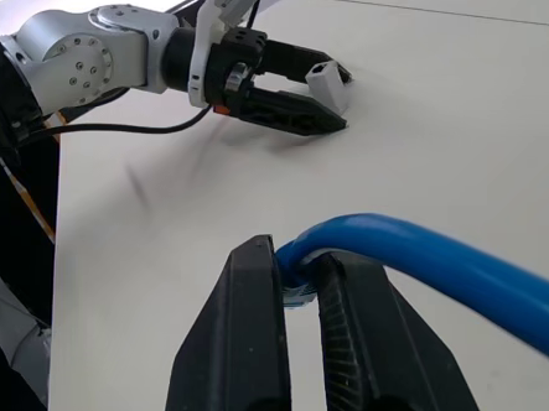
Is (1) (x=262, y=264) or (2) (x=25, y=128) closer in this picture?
(1) (x=262, y=264)

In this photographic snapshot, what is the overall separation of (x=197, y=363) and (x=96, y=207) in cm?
36.6

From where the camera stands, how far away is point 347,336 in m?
0.07

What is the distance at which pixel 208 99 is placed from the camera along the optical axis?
1.166 feet

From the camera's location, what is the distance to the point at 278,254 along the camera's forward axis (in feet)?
0.30

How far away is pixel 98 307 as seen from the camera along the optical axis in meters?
0.29

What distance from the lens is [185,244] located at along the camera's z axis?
31.0 cm

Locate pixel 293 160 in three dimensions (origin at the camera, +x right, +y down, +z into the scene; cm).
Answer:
(1.2, -3.0, 33.5)

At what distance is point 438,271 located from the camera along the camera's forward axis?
6.0cm

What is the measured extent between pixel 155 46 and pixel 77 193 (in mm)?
163

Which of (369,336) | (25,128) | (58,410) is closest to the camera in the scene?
(369,336)

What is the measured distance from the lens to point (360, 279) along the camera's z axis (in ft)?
0.26

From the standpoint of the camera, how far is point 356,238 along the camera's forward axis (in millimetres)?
67

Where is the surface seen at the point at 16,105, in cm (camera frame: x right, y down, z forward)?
(-17.3, -6.7, 31.7)

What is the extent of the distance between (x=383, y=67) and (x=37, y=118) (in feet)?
0.86

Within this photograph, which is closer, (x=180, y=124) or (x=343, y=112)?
(x=343, y=112)

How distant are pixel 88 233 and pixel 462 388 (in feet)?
1.16

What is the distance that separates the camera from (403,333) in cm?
6.9

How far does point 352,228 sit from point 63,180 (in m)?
0.47

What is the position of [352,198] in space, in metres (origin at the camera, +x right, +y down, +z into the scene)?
(0.044, -0.004, 0.279)

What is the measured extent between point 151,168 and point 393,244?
0.37 metres

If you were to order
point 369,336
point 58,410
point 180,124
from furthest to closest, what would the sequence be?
1. point 180,124
2. point 58,410
3. point 369,336

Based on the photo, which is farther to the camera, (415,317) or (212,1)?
(212,1)
